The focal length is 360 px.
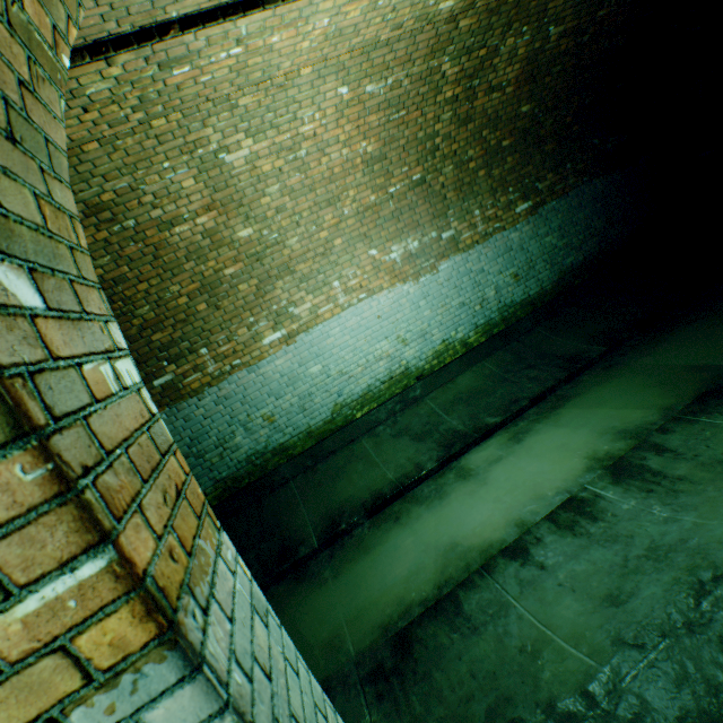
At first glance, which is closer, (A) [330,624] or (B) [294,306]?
(A) [330,624]

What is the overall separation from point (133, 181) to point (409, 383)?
460 centimetres

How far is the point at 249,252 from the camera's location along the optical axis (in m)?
4.99

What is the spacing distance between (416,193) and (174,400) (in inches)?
189

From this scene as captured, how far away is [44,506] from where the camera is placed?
50 centimetres

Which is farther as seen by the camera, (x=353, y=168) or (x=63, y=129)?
(x=353, y=168)

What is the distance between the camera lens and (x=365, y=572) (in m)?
3.80

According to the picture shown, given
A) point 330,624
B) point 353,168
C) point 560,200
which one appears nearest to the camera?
point 330,624

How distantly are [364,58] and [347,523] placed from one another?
5366 millimetres

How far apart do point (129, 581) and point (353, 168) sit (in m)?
5.44

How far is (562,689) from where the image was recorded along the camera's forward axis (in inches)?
72.7

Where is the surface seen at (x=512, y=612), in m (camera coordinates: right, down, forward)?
(1.07, 1.78, 2.57)

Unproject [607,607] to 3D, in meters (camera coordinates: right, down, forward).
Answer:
(1.49, 1.49, 2.20)

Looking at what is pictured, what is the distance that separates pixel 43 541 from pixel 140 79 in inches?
135

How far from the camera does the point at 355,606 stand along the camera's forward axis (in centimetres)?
346

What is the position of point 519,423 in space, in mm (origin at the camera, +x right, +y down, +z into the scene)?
(2169, 848, 4977)

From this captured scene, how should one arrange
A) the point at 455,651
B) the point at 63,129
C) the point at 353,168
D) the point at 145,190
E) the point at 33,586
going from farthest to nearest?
1. the point at 353,168
2. the point at 145,190
3. the point at 455,651
4. the point at 63,129
5. the point at 33,586

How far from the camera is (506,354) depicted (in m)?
6.32

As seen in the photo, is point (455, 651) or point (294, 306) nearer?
point (455, 651)

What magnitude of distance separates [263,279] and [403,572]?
4093mm

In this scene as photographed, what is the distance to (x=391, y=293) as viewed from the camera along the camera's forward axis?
5.94 m

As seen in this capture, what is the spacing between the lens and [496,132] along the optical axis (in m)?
5.89

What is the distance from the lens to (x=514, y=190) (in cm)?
642
